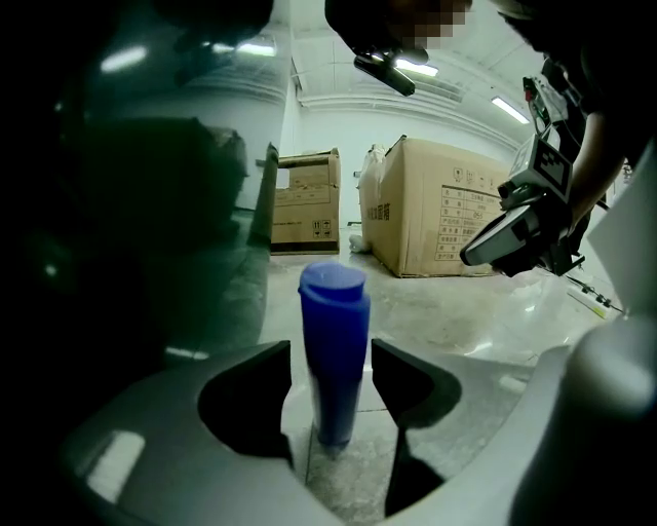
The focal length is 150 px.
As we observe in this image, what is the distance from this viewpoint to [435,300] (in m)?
0.336

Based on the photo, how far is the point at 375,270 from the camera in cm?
54.3

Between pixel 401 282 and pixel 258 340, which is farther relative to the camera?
pixel 401 282

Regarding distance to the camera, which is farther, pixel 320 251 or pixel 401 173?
pixel 320 251

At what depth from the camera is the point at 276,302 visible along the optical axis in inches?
13.51

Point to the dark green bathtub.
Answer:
(134, 207)

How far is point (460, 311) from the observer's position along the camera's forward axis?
0.917 ft

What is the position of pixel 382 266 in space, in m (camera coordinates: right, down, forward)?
(0.208, 0.009, 0.581)

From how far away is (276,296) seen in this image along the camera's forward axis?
0.370 metres

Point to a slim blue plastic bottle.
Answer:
[334, 330]

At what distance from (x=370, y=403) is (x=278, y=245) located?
789mm

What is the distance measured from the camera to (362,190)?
2.718 feet

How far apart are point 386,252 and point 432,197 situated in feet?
0.787

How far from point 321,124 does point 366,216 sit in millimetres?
2699

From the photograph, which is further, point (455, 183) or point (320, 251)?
point (320, 251)

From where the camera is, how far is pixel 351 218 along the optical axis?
2.726 meters

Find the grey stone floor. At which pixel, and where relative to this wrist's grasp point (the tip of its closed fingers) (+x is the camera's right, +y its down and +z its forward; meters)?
(452, 309), offset (0.274, 0.050, 0.182)

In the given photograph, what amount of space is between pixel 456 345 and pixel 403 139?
51.8 centimetres

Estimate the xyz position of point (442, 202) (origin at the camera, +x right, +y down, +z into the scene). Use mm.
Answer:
(341, -184, 383)

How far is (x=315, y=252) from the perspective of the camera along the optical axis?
0.809 m
